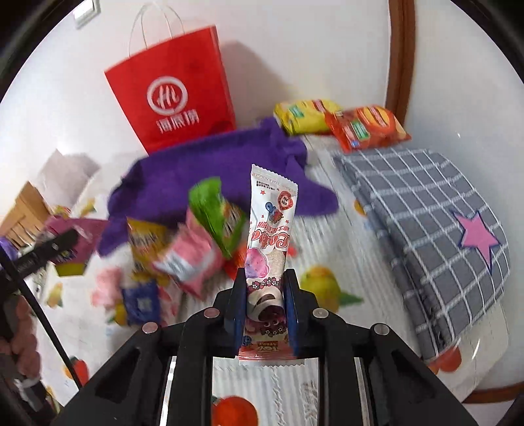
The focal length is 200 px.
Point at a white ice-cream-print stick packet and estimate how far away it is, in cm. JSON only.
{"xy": [269, 249], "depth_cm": 11.3}
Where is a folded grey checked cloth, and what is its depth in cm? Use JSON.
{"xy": [426, 203], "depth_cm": 22.7}
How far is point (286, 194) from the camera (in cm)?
12.1
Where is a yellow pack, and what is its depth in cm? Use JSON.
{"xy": [305, 115], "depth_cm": 38.8}
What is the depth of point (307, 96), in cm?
45.9
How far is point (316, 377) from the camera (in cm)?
14.8
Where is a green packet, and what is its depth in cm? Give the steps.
Position in the image: (216, 213)
Edge pixels: (196, 183), (239, 242)
Size in pixels = sqrt((239 - 196)**2 + (242 - 183)**2) = 73 px
True size ~ 8.7 cm
Depth = focal length * true size / size in pixels = 200 * 8.7 / 73 = 23.8 cm
